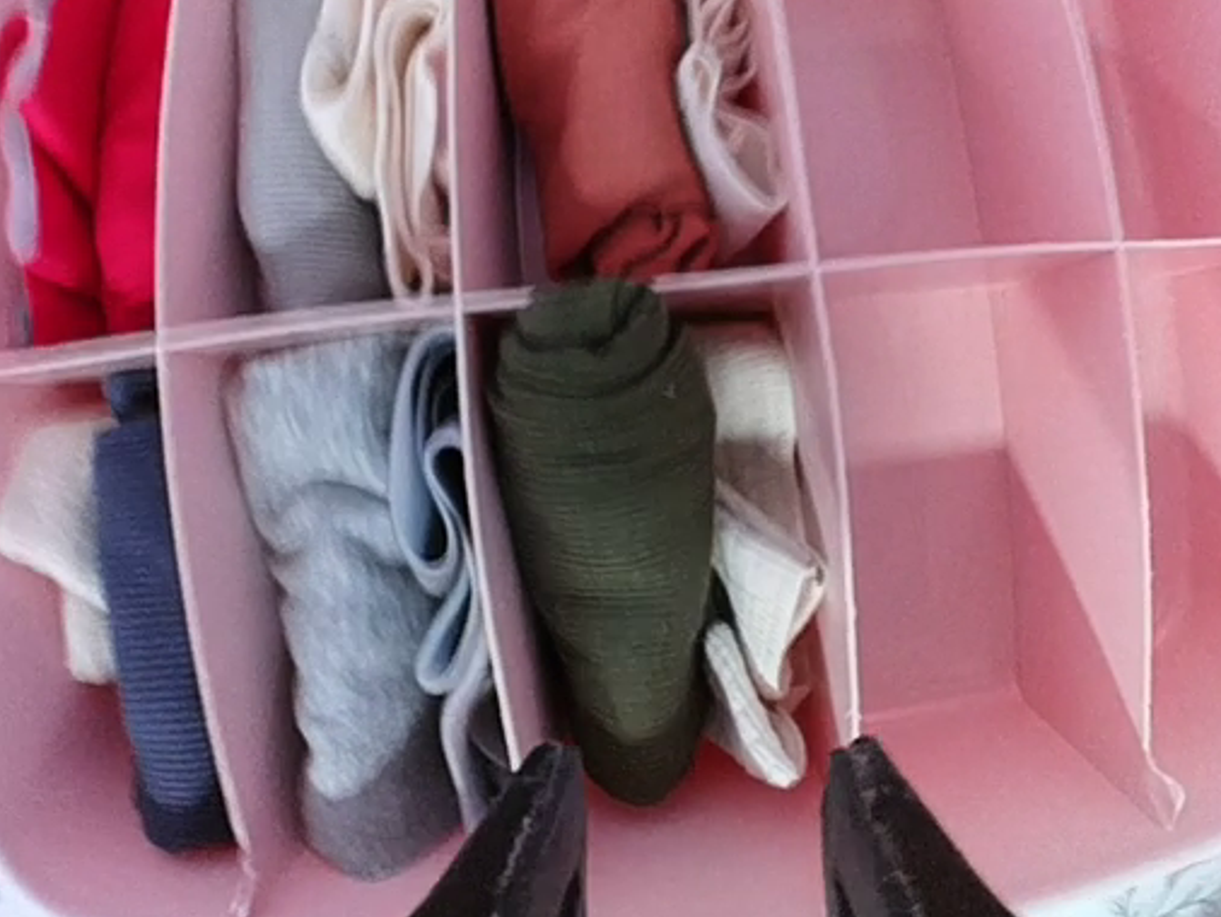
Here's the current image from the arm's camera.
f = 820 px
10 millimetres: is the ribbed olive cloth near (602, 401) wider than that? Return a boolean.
True
